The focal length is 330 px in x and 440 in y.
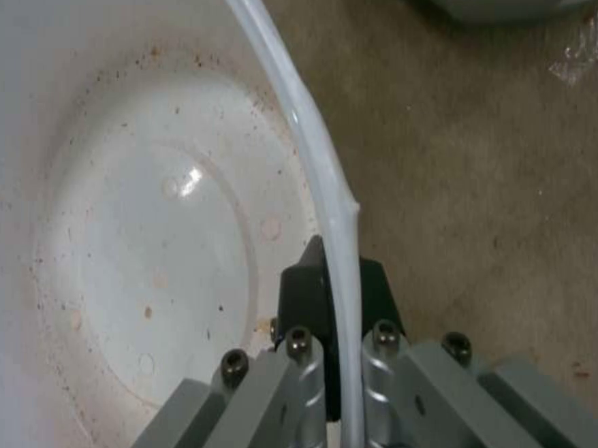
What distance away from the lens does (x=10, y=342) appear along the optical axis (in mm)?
192

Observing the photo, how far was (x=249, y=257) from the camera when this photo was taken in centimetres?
18.8

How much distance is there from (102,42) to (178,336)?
0.13 meters

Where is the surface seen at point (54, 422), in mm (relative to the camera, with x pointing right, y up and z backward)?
(-144, -88, -194)

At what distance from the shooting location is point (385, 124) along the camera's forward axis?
0.61 m

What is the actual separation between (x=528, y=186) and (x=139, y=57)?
606 mm

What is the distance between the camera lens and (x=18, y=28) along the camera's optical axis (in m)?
0.17

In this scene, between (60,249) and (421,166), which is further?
(421,166)

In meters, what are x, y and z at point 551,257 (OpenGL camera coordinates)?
(0.435, -0.043, -0.571)

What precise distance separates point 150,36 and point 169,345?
0.13 m

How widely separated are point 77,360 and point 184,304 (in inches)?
2.98

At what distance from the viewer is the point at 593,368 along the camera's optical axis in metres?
0.60

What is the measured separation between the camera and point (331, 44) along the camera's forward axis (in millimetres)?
635

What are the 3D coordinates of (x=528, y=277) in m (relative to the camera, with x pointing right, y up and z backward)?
(0.402, -0.070, -0.580)

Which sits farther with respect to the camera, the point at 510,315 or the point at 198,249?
the point at 510,315

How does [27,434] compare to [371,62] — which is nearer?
[27,434]

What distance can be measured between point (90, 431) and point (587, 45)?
71.7 cm

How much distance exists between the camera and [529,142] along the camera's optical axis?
0.55 metres

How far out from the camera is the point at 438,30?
22.27 inches

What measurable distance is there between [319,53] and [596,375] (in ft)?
2.21

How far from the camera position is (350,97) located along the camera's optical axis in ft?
2.07
